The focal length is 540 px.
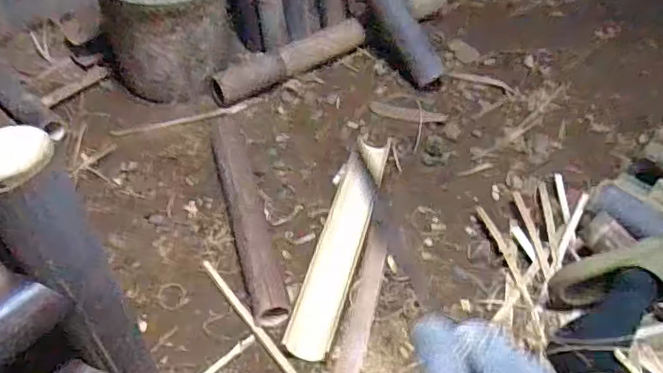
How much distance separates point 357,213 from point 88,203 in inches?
20.76

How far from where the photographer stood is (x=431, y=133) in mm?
1165

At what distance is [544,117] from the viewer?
1.220 m

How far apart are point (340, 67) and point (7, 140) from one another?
3.235 ft

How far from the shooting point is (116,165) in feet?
3.756

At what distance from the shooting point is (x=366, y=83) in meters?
1.321

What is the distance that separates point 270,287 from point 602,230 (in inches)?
21.25

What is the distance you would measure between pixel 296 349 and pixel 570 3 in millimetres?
1329

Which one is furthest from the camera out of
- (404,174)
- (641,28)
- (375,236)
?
(641,28)

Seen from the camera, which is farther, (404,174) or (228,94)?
(228,94)

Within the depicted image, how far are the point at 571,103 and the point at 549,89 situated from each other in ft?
0.210

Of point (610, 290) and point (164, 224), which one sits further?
point (164, 224)

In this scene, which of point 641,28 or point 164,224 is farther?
point 641,28

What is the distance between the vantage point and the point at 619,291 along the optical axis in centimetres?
77.2

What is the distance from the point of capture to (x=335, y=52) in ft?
4.507

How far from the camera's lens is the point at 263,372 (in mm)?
811

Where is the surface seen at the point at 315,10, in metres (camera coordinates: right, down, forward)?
(-0.041, -0.452, 1.382)

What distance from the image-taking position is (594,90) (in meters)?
1.313

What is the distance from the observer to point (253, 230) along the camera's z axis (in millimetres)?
924

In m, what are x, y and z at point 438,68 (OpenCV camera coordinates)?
(0.263, -0.289, 1.317)

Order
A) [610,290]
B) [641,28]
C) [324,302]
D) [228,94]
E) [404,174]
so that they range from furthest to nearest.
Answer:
[641,28], [228,94], [404,174], [324,302], [610,290]

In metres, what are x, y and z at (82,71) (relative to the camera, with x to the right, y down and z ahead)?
(-0.627, -0.289, 1.354)

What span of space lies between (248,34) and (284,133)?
12.20 inches
